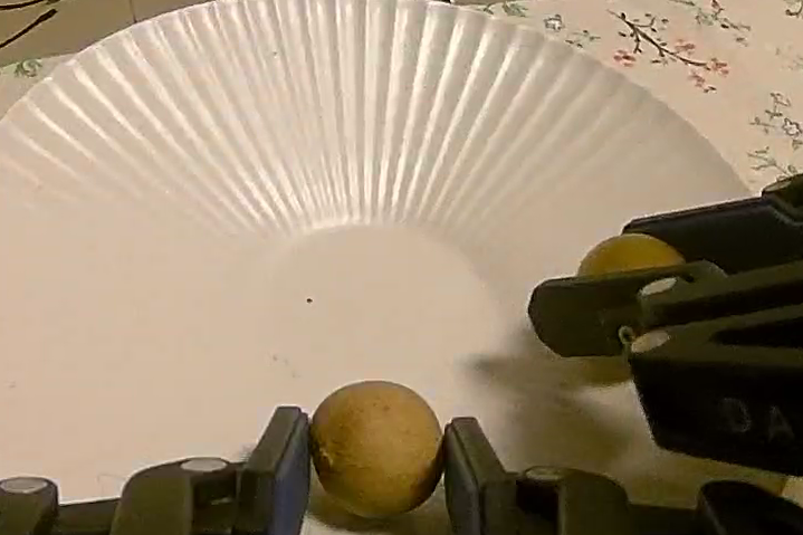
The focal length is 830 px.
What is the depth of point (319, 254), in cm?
23.2
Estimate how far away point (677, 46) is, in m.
0.342
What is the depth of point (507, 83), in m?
0.258
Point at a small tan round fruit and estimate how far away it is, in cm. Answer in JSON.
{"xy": [378, 437], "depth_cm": 14.7}
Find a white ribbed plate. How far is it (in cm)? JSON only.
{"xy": [254, 206], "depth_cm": 23.4}
